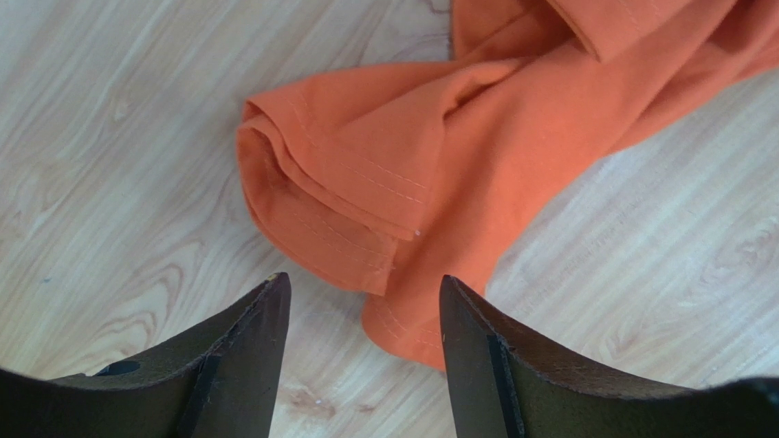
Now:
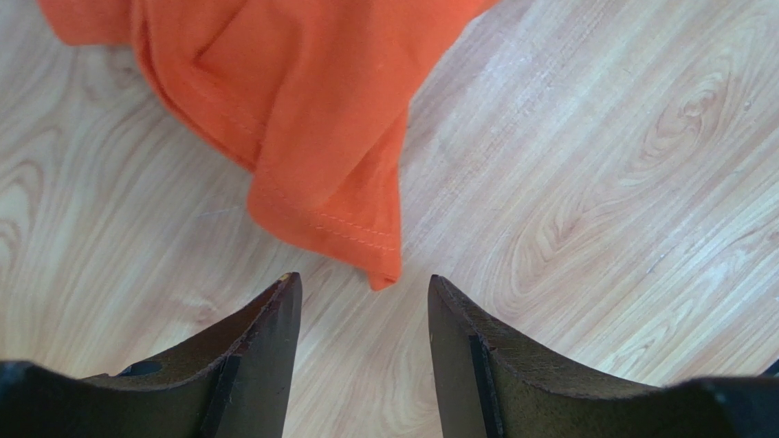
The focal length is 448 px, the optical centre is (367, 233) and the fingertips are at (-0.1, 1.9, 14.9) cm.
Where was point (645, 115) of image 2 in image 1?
[706, 248]
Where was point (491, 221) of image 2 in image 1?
[560, 332]
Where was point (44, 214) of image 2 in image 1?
[179, 308]
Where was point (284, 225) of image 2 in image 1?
[392, 342]
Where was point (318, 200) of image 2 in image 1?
[423, 319]
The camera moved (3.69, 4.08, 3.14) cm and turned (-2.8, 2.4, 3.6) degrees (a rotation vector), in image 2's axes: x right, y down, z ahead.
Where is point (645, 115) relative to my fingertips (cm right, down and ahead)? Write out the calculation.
Same point in image 1: (706, 248)
Lens distortion: small
With the camera's turn undone = (706, 248) rotated by (2.8, -2.4, -3.6) degrees = (677, 206)
Shift in y = 206 - 115 = 91 px
Pixels from centre = 206 - 233 = -27 px
Depth = (focal length * move down - pixels from centre * move ahead) / shift = (448 * 4.08 - (-27) * 3.14) / 91 = (1827.84 - (-84.78)) / 91 = 1912.62 / 91 = 21.0 cm
Right of the camera ≈ 13.2 cm
Down from the camera ≈ -5.6 cm
Offset = (right, down, depth) - fingertips = (13.2, -5.6, 21.0) - (-0.1, 1.9, 14.9) = (13.3, -7.5, 6.1) cm
Between the fingers? no
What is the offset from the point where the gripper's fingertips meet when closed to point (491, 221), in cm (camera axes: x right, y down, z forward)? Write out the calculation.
Same point in image 1: (560, 332)
Lens distortion: small
With the camera's turn undone = (560, 332) rotated by (2.8, -2.4, -3.6) degrees = (542, 296)
Shift in y = 296 - 221 = 75 px
Pixels from centre = 296 - 233 = 63 px
Depth = (focal length * move down - pixels from centre * move ahead) / shift = (448 * 4.08 - 63 * 3.14) / 75 = (1827.84 - 197.82) / 75 = 1630.02 / 75 = 21.7 cm
Right of the camera = (x - centre x) * depth / focal length = (491 - 367) * 21.7 / 448 = 6.0 cm
Down from the camera = (y - centre y) * depth / focal length = (221 - 233) * 21.7 / 448 = -0.6 cm
Offset = (right, down, depth) - fingertips = (6.0, -0.6, 21.7) - (-0.1, 1.9, 14.9) = (6.1, -2.5, 6.8) cm
Between the fingers? no
